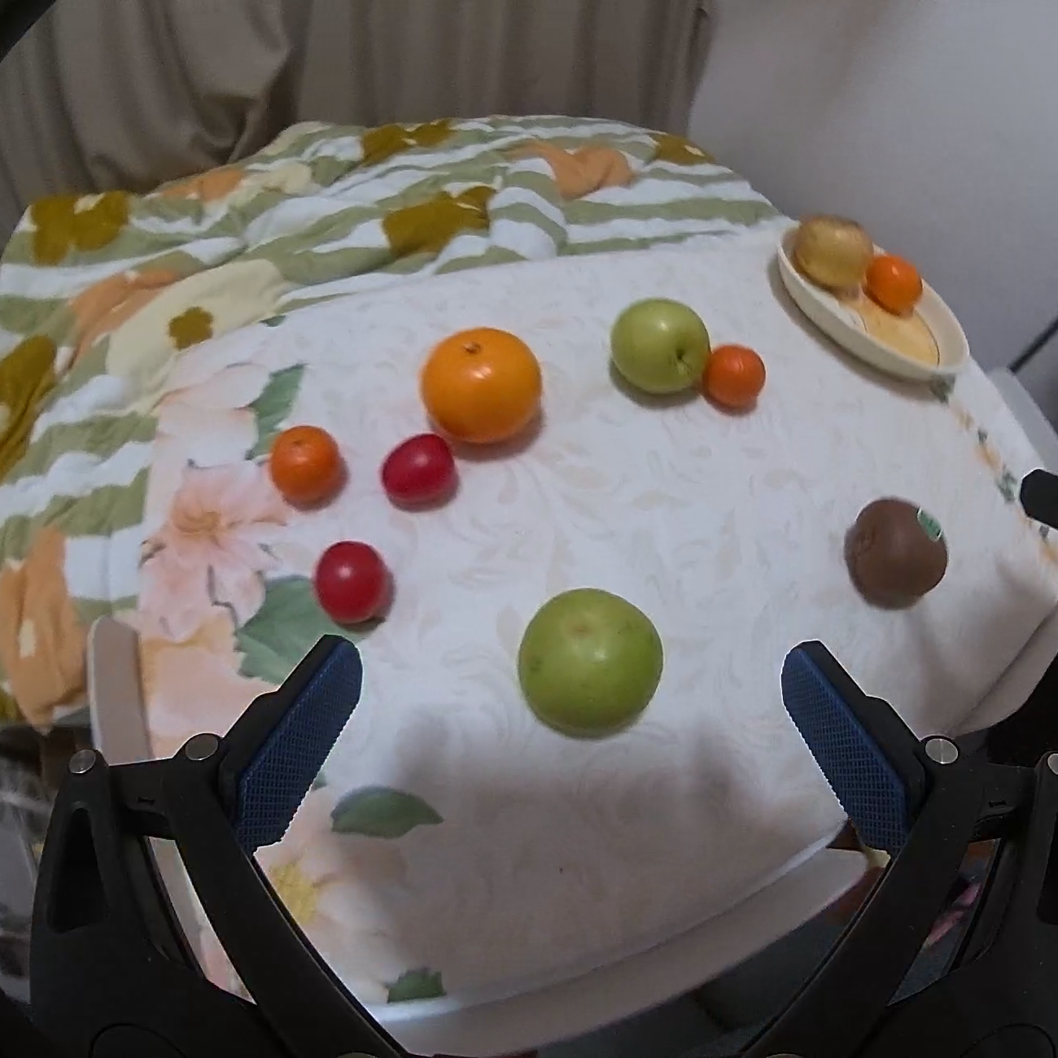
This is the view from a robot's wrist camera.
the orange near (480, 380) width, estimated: 2.2 inches
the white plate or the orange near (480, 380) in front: the orange
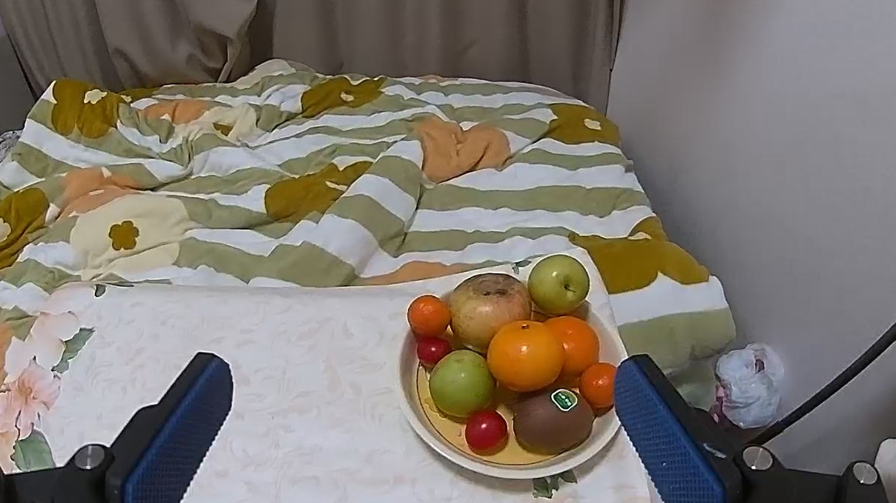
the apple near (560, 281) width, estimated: 2.0 inches
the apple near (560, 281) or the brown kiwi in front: the brown kiwi
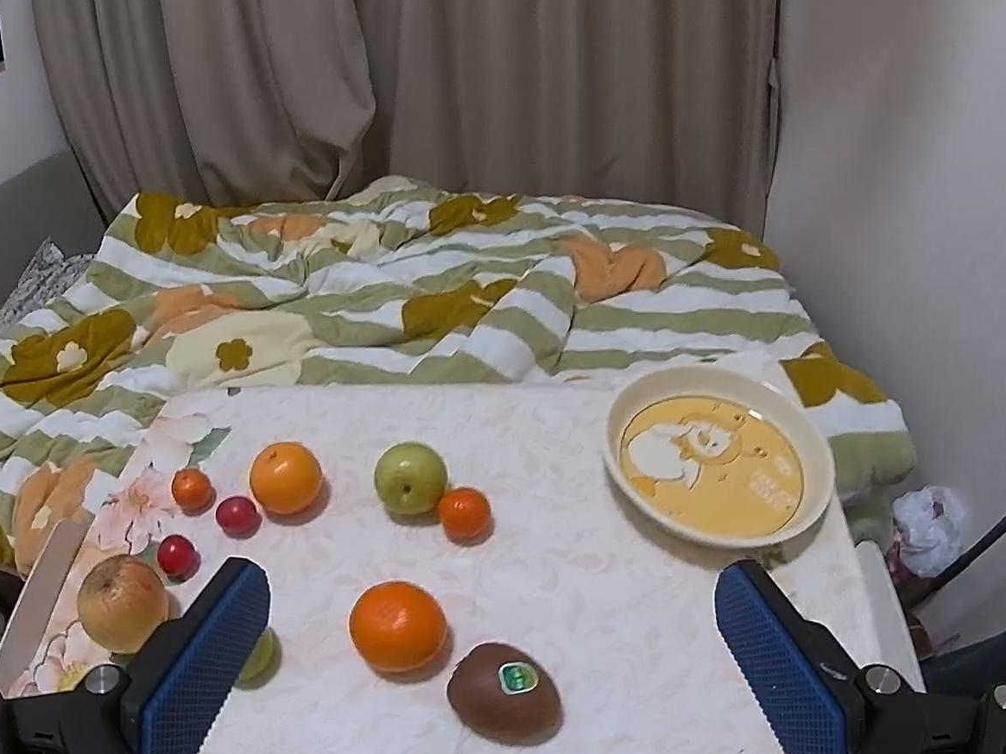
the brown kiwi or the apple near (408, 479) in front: the brown kiwi
